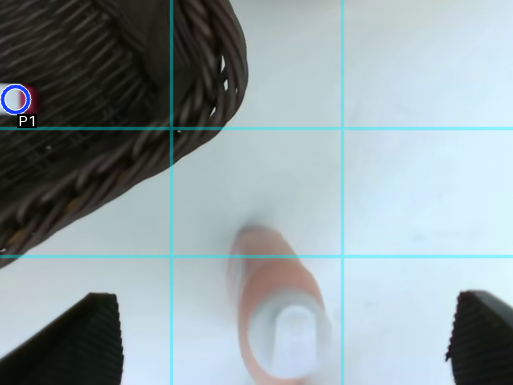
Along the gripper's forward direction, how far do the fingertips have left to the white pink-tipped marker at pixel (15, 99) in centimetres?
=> 13.4 cm
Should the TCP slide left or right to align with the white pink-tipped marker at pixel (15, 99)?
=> Left
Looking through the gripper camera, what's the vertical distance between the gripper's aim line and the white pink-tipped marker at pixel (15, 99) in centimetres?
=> 1.7 cm up
